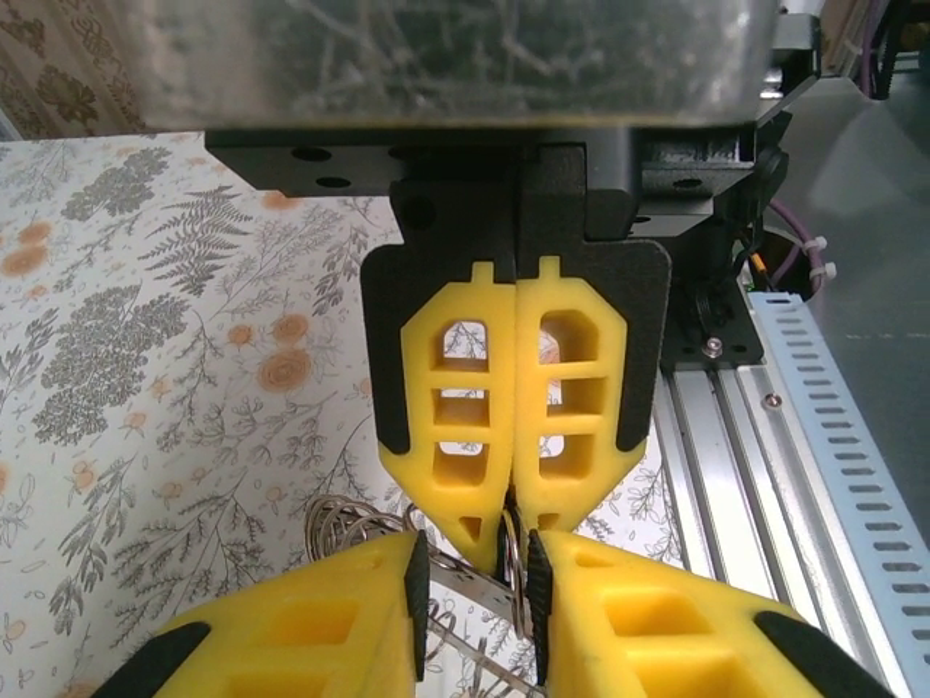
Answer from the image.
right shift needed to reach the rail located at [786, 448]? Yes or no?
yes
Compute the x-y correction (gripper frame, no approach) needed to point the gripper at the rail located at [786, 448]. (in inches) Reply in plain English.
The sideways and vertical offset from the gripper's axis to the rail located at [786, 448] is 8 inches to the right and 5 inches down.
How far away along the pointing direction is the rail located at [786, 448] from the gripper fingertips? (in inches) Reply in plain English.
The remaining forward travel before the fingers are even with the rail located at [786, 448] is 8 inches.
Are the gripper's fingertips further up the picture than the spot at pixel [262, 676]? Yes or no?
Yes.
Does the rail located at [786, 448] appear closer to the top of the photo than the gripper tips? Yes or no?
Yes.
